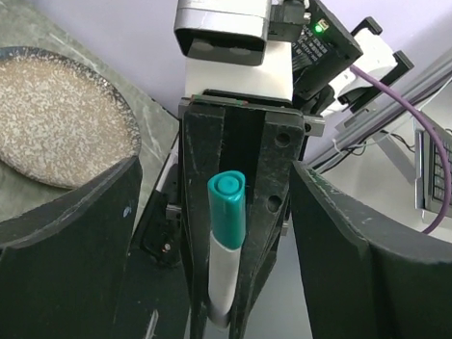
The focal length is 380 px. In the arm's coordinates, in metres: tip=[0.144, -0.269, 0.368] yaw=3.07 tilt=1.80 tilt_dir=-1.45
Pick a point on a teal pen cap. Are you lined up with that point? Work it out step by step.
Teal pen cap: pixel (227, 207)
Spot straight below the gripper: below the picture
Offset right in the picture ≈ -0.002 m
Offset up in the picture ≈ -0.031 m, after correcting for the viewing angle (in raw pixels, the point is above the landing spot)
Picture right, in the arm's axes = (cos(yaw), sin(yaw)) = (cos(3.07), sin(3.07)) = (-0.997, 0.072)
Picture up, in the arm's axes = (-sin(yaw), cos(yaw)) = (-0.072, -0.997)
Move = offset right * picture right + offset up * picture up = -0.002 * (-0.997, 0.072) + (-0.031) * (-0.072, -0.997) = (0.004, 0.031) m
New position = tip + move = (0.144, -0.269) + (0.004, 0.031) = (0.148, -0.238) m
Distance to move = sqrt(0.004^2 + 0.031^2) = 0.031 m
Lined up (within 0.02 m)? 0.031 >= 0.02, so no
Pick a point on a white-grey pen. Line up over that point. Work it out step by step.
White-grey pen: pixel (220, 274)
Spot straight below the gripper: below the picture
Offset right in the picture ≈ 0.026 m
Offset up in the picture ≈ -0.023 m, after correcting for the viewing angle (in raw pixels, the point is above the landing spot)
Picture right, in the arm's axes = (cos(yaw), sin(yaw)) = (cos(3.07), sin(3.07)) = (-0.997, 0.072)
Picture up, in the arm's axes = (-sin(yaw), cos(yaw)) = (-0.072, -0.997)
Move = offset right * picture right + offset up * picture up = 0.026 * (-0.997, 0.072) + (-0.023) * (-0.072, -0.997) = (-0.024, 0.025) m
New position = tip + move = (0.144, -0.269) + (-0.024, 0.025) = (0.120, -0.244) m
Distance to move = sqrt((-0.024)^2 + 0.025^2) = 0.035 m
Lined up already (within 0.02 m)? 0.035 >= 0.02, so no
